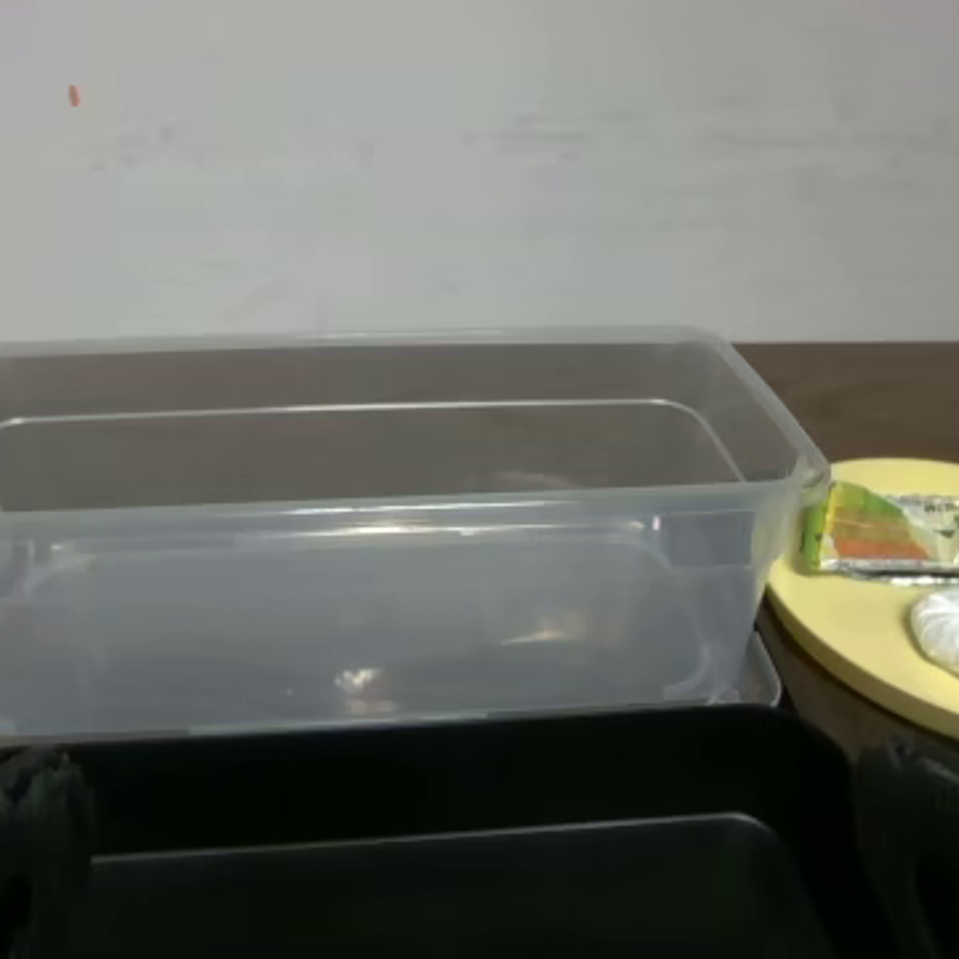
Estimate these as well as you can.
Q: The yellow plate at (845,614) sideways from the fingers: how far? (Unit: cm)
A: 15.9 centimetres right.
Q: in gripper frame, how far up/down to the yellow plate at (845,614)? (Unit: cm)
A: 13.6 centimetres down.
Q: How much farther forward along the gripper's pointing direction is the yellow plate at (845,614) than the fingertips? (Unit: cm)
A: 22.8 centimetres.
